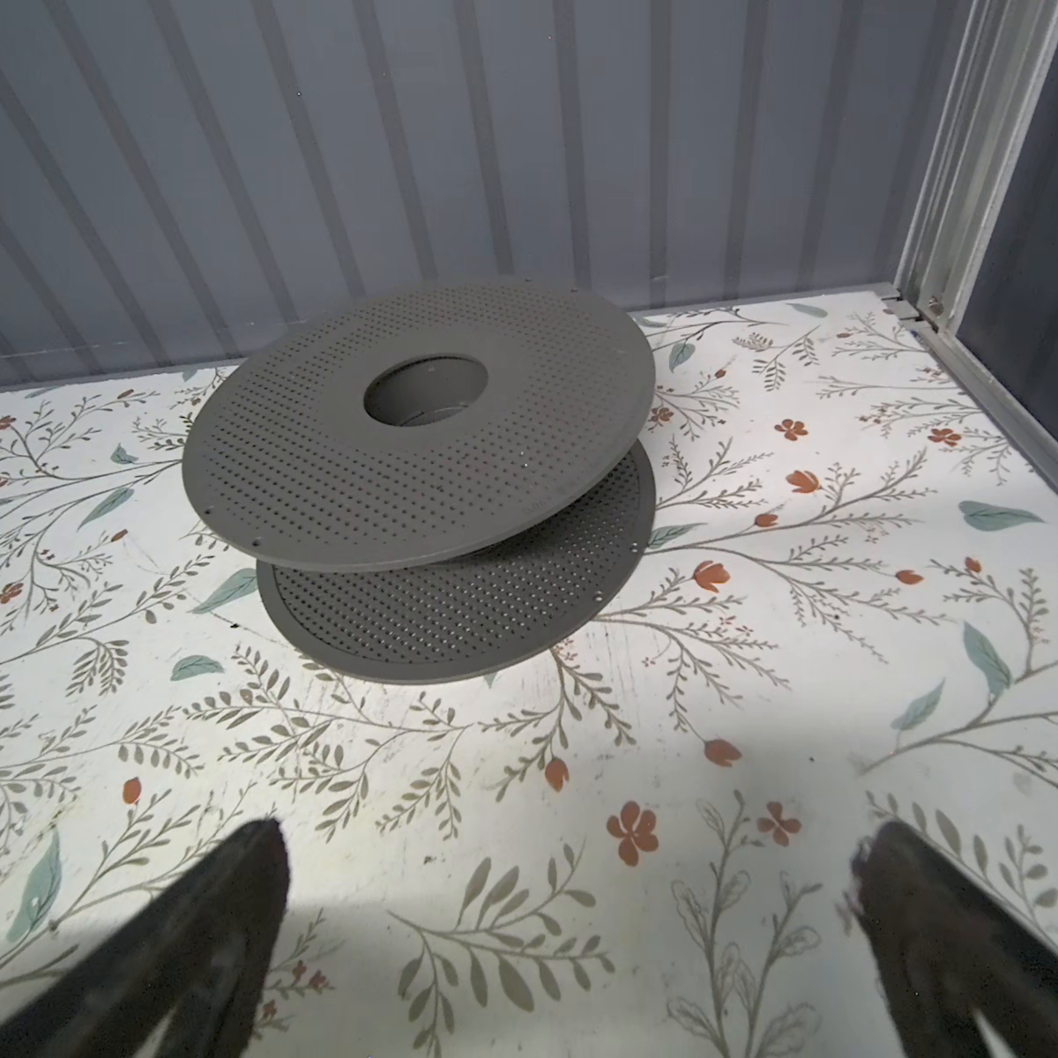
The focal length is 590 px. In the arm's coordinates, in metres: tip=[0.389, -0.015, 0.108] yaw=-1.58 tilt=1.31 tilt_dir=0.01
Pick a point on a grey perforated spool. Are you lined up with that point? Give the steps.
Grey perforated spool: pixel (450, 619)
Spot straight below the gripper: (596, 1009)
Offset right in the picture ≈ -0.058 m
Offset up in the picture ≈ 0.125 m
Picture right, in the arm's axes = (cos(yaw), sin(yaw)) = (cos(-1.58), sin(-1.58)) = (-0.009, -1.000)
Picture up, in the arm's axes = (-sin(yaw), cos(yaw)) = (1.000, -0.009)
Move = offset right * picture right + offset up * picture up = -0.058 * (-0.009, -1.000) + 0.125 * (1.000, -0.009) = (0.126, 0.057) m
Target = tip + move = (0.389, -0.015) + (0.126, 0.057) = (0.515, 0.042) m
Distance to move = sqrt(0.126^2 + 0.057^2) = 0.138 m
Lined up (within 0.02 m)? 0.138 >= 0.02, so no
